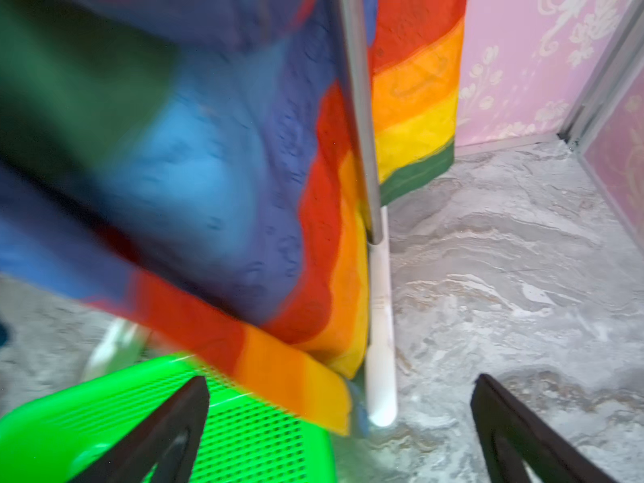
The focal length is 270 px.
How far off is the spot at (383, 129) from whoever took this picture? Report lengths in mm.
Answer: 306 mm.
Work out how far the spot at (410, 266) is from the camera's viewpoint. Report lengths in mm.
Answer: 388 mm.
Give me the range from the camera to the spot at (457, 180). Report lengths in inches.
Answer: 17.5 in.
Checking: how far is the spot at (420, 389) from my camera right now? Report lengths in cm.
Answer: 31.0 cm.
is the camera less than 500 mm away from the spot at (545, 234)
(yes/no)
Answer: Yes.
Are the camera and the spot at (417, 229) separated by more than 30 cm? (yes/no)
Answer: Yes.
